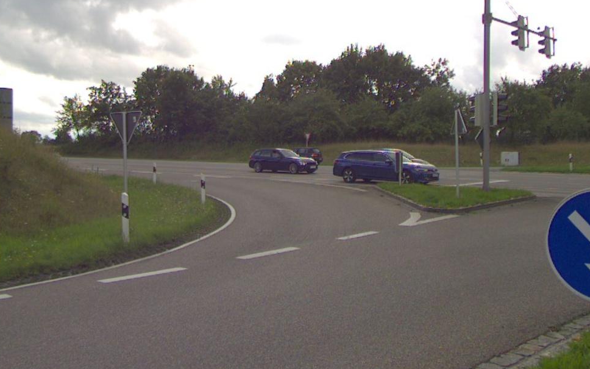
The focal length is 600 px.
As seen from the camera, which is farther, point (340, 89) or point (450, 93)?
point (340, 89)

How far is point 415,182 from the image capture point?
23.2m

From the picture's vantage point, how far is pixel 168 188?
23958mm

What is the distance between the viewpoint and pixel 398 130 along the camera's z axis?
250 ft

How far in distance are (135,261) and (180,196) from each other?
11231 millimetres

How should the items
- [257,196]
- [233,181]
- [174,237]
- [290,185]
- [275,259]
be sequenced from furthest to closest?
[233,181], [290,185], [257,196], [174,237], [275,259]

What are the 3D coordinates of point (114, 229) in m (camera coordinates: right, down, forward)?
(-3.87, 0.92, 12.53)

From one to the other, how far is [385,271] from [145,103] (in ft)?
231

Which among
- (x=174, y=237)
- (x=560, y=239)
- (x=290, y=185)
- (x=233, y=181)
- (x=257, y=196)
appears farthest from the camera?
(x=233, y=181)

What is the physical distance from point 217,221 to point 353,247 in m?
5.03

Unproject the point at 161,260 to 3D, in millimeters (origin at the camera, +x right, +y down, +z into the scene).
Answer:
(-2221, 1205, 9763)

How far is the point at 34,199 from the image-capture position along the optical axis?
15.2 m

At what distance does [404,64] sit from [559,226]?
77012 millimetres

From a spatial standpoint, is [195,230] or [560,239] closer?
[560,239]

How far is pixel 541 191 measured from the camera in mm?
3847

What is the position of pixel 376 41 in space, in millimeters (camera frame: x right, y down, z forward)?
(10016, -17350, 77238)

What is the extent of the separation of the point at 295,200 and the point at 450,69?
63.8 m

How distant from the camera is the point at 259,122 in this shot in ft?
216

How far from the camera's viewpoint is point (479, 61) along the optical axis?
22259 mm

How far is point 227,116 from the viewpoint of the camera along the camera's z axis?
70229 millimetres

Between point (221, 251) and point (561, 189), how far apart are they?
24.7 feet

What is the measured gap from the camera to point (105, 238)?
11.0m

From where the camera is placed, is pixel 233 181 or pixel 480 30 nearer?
pixel 480 30
